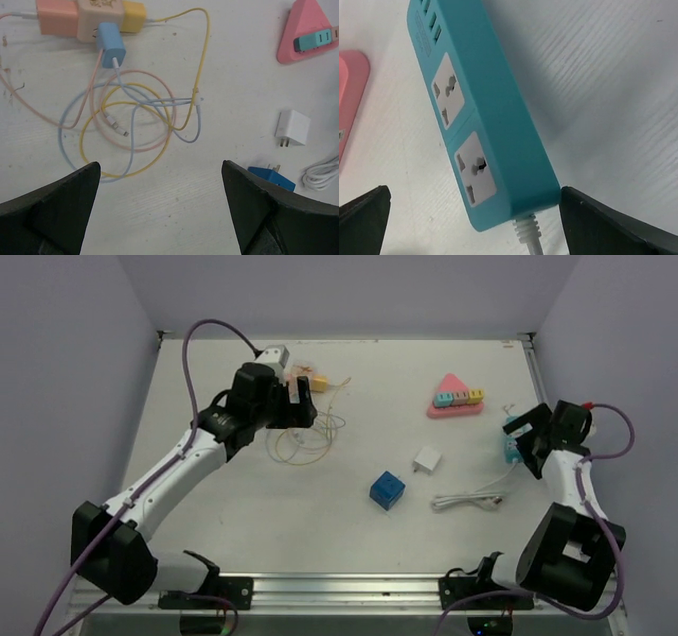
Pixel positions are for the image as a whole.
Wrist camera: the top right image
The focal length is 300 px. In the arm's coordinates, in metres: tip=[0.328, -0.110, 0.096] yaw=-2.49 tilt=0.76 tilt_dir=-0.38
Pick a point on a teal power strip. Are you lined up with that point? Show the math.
Teal power strip: pixel (492, 101)
Where the gripper would land if lowered straight down: (477, 191)
Error right in the image ≈ 0.005 m
Error up in the image ≈ 0.046 m
Image right, in the arm's axes = (cos(yaw), sin(yaw)) = (cos(-2.49), sin(-2.49)) = (-0.795, -0.606)
Image up, in the arm's axes = (-sin(yaw), cos(yaw)) = (0.606, -0.795)
Move = error right * image right + error up * image up = 0.005 * (-0.795, -0.606) + 0.046 * (0.606, -0.795) = (0.024, -0.040) m
Target = tip + move = (0.328, -0.110) + (0.024, -0.040) = (0.352, -0.150) m
Length of the move = sqrt(0.024^2 + (-0.040)^2) = 0.047 m
Lined up (within 0.02 m)? 0.047 >= 0.02, so no
